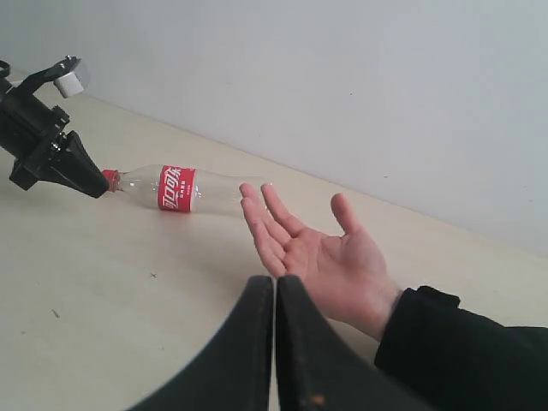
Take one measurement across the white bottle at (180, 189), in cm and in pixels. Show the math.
True size ≈ 6.1 cm
Edge pixels: (178, 210), (183, 168)
Size in pixels = √((183 − 178)² + (210 − 168)²) = 42 px
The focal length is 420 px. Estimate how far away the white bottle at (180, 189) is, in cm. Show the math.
Depth = focal length × true size ÷ size in pixels = 420 × 6.1 ÷ 42 = 61.0 cm
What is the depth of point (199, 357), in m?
0.076
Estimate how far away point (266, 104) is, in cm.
77.6
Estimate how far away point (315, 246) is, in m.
0.389
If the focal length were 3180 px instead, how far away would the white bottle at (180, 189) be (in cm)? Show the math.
Depth = focal length × true size ÷ size in pixels = 3180 × 6.1 ÷ 42 = 461.9 cm
